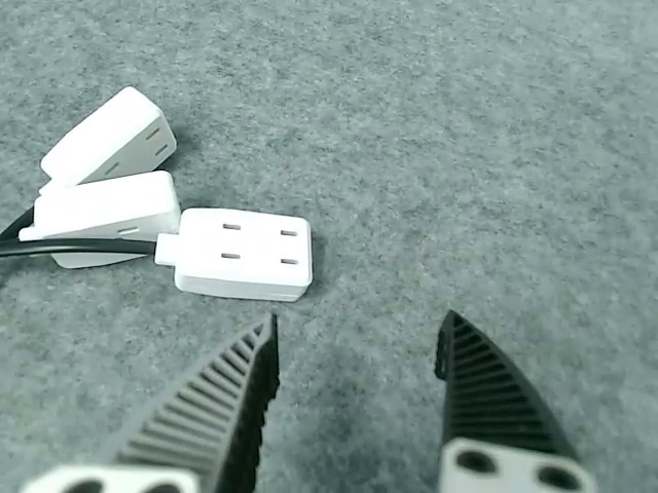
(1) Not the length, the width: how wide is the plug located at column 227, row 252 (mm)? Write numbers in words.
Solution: thirty-five millimetres
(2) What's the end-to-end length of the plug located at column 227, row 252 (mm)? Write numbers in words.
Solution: fifty-eight millimetres
